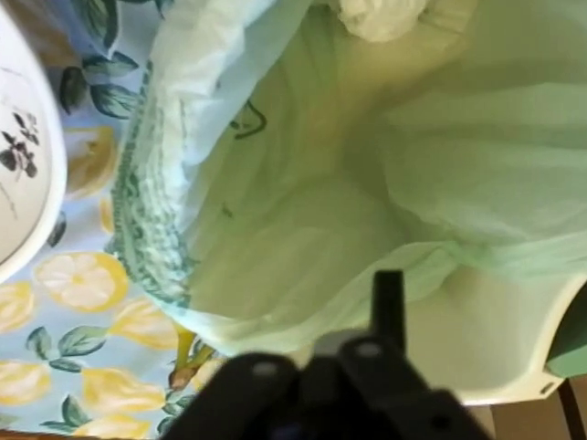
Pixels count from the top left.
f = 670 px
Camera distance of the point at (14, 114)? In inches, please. 18.7 inches.
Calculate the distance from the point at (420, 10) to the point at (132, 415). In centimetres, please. 51.7 centimetres.
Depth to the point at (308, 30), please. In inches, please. 16.5 inches.
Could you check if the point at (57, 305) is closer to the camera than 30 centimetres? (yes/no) No.
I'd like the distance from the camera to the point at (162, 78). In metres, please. 0.246 metres.
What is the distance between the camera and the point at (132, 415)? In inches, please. 28.4 inches.
